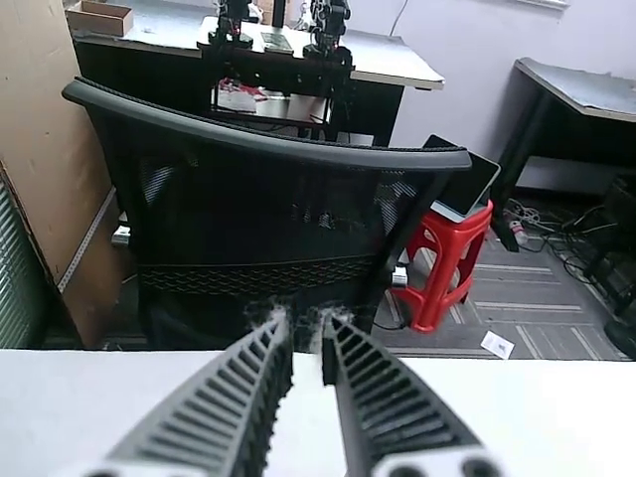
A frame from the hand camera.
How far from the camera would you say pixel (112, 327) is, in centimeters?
About 140.7cm from the camera.
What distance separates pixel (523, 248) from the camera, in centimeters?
214.4cm, roughly.
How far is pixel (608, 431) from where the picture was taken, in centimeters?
47.5cm or so.
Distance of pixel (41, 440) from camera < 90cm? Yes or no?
Yes.
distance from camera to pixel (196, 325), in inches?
About 32.5in from the camera.
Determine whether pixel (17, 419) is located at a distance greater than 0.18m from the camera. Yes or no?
Yes.
